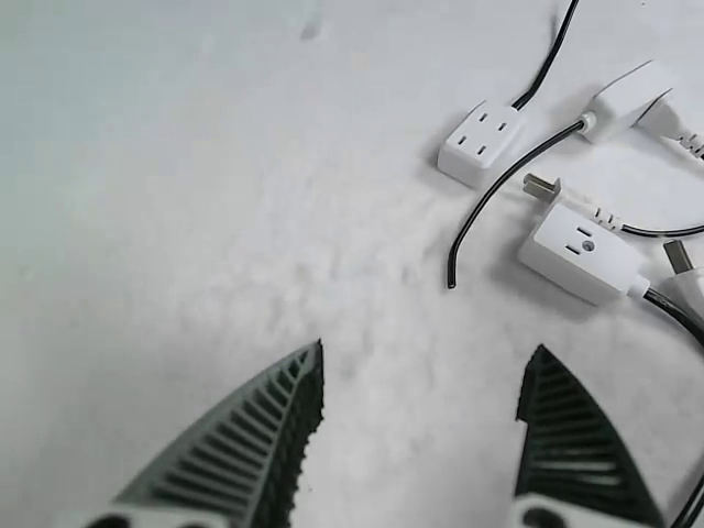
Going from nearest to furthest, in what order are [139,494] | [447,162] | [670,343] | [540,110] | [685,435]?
[139,494] → [685,435] → [670,343] → [447,162] → [540,110]

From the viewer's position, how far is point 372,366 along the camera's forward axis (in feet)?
0.728

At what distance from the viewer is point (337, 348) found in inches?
8.92

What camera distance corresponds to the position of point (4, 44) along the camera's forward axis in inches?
13.71

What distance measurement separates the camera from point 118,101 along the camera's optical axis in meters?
0.312

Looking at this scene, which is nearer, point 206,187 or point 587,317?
point 587,317

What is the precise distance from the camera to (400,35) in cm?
34.0

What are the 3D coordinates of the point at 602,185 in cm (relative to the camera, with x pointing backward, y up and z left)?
(-27.2, 4.3, -13.5)

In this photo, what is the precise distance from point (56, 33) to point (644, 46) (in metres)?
0.404

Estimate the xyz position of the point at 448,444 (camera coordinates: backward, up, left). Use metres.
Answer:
(-0.205, -0.074, -0.039)

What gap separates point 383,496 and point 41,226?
0.221 metres

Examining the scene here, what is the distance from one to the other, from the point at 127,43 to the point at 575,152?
0.301m

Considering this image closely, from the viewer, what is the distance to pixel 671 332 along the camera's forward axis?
22.8cm

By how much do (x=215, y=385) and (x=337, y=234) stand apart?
0.095m

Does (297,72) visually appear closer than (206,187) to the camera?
No

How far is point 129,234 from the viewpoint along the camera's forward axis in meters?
0.261

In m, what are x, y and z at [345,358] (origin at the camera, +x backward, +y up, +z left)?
(-0.224, -0.042, 0.003)

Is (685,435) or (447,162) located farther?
(447,162)

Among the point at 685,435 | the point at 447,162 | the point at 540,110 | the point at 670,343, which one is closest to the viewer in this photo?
the point at 685,435

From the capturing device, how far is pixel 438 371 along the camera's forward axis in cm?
22.0

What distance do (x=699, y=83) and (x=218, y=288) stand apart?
0.318 meters

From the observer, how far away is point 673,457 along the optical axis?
20.1 centimetres

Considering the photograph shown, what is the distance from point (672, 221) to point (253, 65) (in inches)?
10.41
